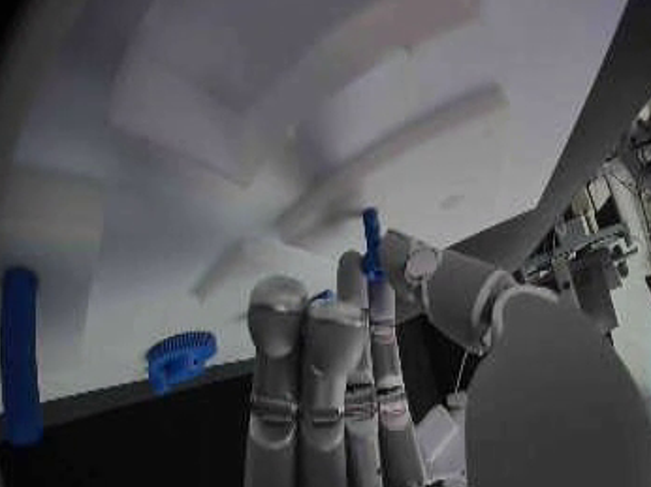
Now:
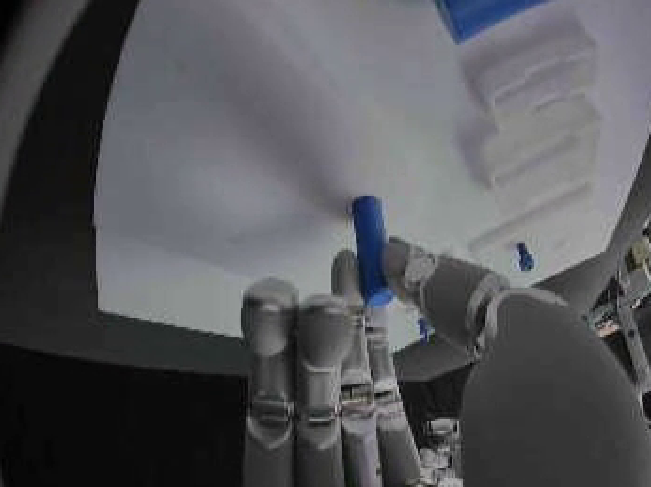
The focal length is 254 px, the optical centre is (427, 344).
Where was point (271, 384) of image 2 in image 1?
moved
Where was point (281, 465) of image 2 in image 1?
on the gripper
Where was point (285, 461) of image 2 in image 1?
on the gripper
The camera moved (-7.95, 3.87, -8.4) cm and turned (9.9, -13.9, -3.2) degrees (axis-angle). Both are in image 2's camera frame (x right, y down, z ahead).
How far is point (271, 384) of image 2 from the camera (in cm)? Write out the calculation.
In image 1: it moved, so can't triangulate
Depth ≈ 7.4 cm
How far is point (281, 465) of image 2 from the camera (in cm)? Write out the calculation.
In image 1: it moves with the camera, so can't triangulate
Depth ≈ 7.2 cm
